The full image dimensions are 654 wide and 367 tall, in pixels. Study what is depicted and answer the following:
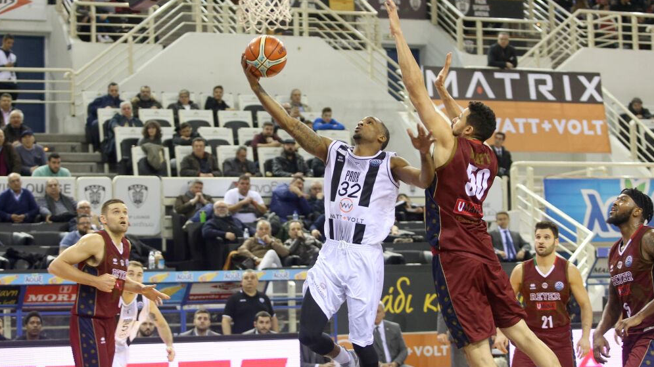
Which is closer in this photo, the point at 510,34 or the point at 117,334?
the point at 117,334

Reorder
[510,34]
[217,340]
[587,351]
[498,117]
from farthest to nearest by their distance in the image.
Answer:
[510,34] → [498,117] → [217,340] → [587,351]

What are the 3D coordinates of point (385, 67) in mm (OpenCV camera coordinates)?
(1267, -2521, 21071)

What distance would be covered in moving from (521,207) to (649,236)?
32.0ft

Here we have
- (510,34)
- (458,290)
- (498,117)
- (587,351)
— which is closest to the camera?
(458,290)

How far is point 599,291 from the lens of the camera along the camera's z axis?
1494 cm

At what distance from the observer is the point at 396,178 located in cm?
762

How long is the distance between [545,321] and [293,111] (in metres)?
8.87

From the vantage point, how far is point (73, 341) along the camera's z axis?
302 inches

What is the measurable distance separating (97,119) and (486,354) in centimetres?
1234

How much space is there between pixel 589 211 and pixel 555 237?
24.4 ft

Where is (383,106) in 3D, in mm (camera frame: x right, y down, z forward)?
(1210, -1661, 20819)

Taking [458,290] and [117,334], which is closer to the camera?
[458,290]

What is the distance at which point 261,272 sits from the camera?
39.2ft

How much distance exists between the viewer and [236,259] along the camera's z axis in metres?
13.3

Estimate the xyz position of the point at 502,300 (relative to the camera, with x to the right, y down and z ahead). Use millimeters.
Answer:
(1248, 832, 6913)

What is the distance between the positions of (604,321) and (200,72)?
13410 millimetres

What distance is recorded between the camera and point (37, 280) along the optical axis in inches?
446

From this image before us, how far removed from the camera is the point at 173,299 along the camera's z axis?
11.9 m

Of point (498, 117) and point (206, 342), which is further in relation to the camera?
point (498, 117)

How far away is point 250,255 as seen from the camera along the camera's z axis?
13.2 metres

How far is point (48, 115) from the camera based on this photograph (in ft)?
70.5

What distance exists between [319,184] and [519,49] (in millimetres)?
10274
